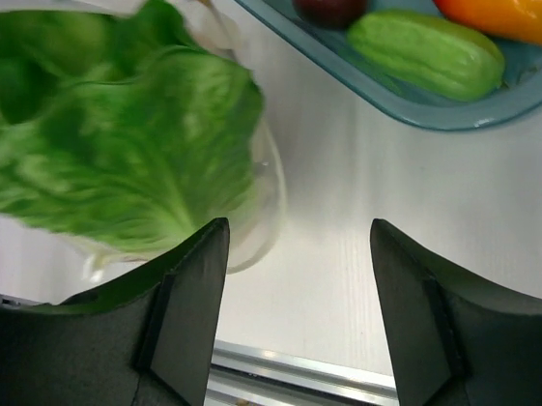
Starting from the middle of the photo, should the arm slide right or left to avoid the cucumber at pixel 425,50? Left
An instruction says 'move ___ from the lettuce at pixel 124,155 to reach the cucumber at pixel 425,50' in the camera's view. Which word would make it wrong, right or left? Left
Rejecting the object shown higher in the frame, which of the lettuce at pixel 124,155 or the cucumber at pixel 425,50 would be chosen? The lettuce
